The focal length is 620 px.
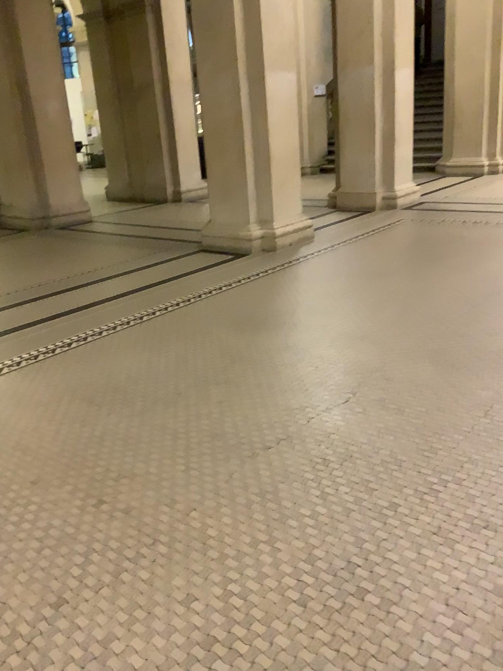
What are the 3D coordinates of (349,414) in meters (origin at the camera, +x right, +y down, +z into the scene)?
(0.46, 0.37, 2.89)

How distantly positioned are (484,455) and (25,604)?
1733 millimetres

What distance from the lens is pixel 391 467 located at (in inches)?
96.3

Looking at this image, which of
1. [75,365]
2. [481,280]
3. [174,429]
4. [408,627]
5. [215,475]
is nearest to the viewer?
[408,627]

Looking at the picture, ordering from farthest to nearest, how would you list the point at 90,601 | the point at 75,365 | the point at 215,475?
the point at 75,365 > the point at 215,475 > the point at 90,601

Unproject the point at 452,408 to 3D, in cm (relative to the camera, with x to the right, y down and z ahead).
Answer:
(92, 33, 286)

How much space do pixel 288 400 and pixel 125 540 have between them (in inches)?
47.0

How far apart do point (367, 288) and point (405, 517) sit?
283 cm

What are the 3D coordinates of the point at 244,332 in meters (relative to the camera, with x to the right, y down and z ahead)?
(-0.04, -0.02, 4.06)

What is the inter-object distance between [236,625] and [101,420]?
4.88ft

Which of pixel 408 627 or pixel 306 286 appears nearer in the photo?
pixel 408 627

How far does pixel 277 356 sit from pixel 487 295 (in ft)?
5.77

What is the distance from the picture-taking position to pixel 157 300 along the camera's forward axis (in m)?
4.92

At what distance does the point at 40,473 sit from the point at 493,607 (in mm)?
1764

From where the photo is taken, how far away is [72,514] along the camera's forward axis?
2.29m

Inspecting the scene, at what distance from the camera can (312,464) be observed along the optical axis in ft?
8.24

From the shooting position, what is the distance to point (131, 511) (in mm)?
2294

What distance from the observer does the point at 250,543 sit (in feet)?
6.81

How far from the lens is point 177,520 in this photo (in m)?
2.23

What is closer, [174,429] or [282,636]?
[282,636]

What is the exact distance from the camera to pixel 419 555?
1.97 meters

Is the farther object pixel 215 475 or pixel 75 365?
pixel 75 365

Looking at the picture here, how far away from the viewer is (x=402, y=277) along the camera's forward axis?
197 inches
